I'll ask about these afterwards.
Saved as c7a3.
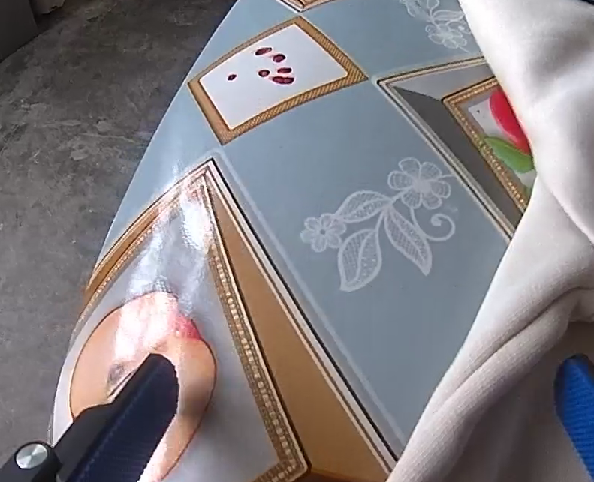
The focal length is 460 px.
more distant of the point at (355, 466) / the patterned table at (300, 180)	the patterned table at (300, 180)
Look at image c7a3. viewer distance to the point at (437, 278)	14 centimetres
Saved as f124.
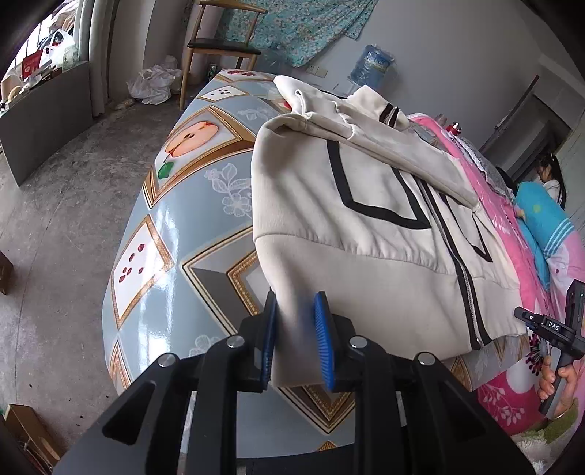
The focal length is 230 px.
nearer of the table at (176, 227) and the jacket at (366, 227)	the table
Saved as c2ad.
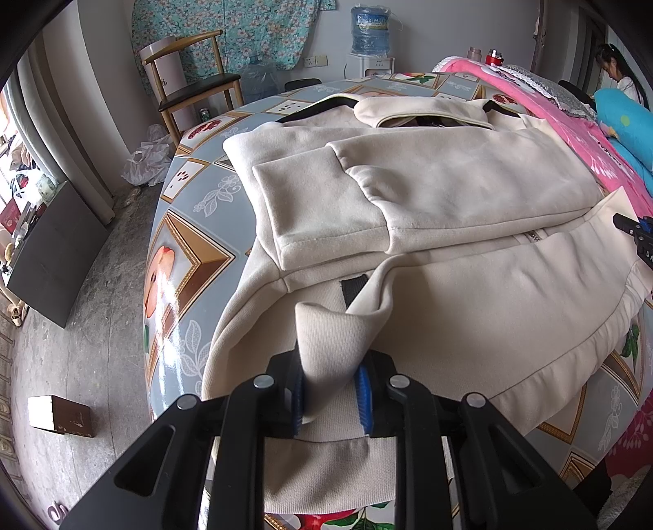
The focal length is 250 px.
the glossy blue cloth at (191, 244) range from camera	19 centimetres
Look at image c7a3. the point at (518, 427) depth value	10 centimetres
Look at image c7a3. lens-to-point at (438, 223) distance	15 centimetres
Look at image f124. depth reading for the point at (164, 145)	23 centimetres
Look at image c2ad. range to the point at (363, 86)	39 centimetres
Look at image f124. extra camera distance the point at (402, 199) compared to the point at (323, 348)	16 centimetres
